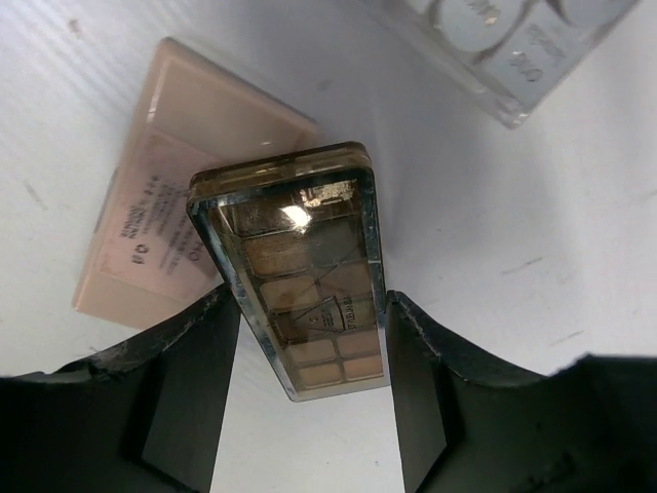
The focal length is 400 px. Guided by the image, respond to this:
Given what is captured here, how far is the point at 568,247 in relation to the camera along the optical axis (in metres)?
0.160

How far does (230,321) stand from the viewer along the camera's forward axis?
13.3 centimetres

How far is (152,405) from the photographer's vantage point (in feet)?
0.248

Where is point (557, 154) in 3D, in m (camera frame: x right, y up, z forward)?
(0.076, 0.032, 0.133)

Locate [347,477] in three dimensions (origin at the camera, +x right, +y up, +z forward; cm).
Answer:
(1.3, -16.0, 28.3)

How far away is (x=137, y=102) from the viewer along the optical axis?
11.1cm

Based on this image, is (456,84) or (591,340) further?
(591,340)

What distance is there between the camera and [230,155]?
118mm

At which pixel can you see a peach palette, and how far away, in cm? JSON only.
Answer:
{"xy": [170, 204], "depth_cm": 12.5}

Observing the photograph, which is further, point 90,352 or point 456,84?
point 90,352

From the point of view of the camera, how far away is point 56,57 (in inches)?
4.08

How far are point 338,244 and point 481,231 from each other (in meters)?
0.061

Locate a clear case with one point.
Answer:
(503, 41)

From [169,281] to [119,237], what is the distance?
2.3 cm

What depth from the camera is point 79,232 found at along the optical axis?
0.452 feet

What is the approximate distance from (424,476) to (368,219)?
67 mm

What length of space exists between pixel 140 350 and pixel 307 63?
3.28 inches

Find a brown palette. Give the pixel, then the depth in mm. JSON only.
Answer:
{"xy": [297, 277], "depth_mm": 134}

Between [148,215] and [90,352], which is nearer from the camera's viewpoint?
[148,215]

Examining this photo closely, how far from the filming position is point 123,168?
0.119m
